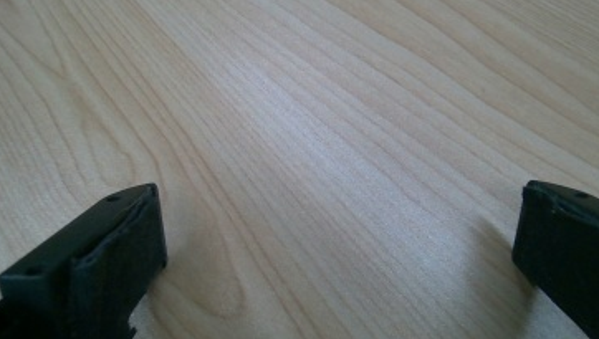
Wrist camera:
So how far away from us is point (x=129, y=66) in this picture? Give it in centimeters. The range from the camera to point (x=129, y=66) is 12.7 cm.
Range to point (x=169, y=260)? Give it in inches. Point (x=169, y=260) appears at a camera distance of 3.8 in.
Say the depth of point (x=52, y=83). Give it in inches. Point (x=52, y=83) appears at a camera distance of 4.9 in.
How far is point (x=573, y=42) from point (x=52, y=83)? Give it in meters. distance from point (x=573, y=42) to point (x=52, y=83) is roughly 0.187 m
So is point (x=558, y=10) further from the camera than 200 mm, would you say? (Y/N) N
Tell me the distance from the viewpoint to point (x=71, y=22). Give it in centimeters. The depth of point (x=71, y=22) is 13.8 cm.
